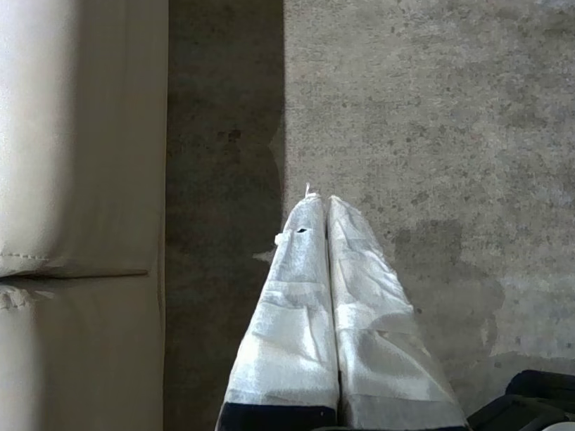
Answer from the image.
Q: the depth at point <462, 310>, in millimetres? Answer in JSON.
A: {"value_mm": 607}
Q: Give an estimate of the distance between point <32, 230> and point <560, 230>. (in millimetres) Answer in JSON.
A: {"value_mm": 641}
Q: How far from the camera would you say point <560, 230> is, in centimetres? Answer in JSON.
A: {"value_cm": 62.2}
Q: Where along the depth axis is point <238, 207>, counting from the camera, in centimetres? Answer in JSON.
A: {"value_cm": 61.5}
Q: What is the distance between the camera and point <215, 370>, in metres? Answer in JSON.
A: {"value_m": 0.588}
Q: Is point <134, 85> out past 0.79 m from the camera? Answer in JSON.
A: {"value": false}
